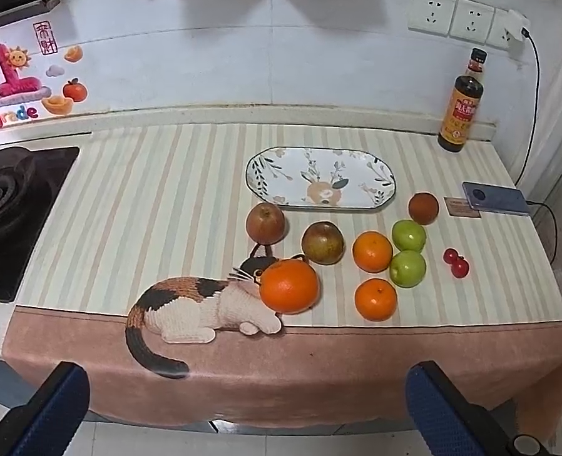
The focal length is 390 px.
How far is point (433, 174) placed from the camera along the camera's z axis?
0.754 meters

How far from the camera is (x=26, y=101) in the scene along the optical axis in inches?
29.04

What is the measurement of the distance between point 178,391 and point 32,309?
282 millimetres

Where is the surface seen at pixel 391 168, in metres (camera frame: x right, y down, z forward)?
(0.227, -0.122, 0.759)

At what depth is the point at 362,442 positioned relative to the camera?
3.611 feet

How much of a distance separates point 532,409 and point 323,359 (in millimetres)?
539

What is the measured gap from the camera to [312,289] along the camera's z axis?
0.529 meters

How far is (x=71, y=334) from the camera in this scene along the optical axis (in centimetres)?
50.5

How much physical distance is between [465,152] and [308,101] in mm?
381

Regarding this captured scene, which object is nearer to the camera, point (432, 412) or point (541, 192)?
point (432, 412)

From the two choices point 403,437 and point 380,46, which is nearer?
point 380,46

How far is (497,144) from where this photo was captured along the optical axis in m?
0.849

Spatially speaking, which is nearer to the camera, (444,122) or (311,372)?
(311,372)

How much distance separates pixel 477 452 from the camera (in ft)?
0.224

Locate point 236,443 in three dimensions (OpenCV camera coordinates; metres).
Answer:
(-0.130, 0.687, 1.084)

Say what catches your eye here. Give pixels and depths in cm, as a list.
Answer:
- empty oval flowered plate [275,189]: 69.7 cm

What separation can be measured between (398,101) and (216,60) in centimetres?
40.2

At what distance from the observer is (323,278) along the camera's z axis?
59.1 cm
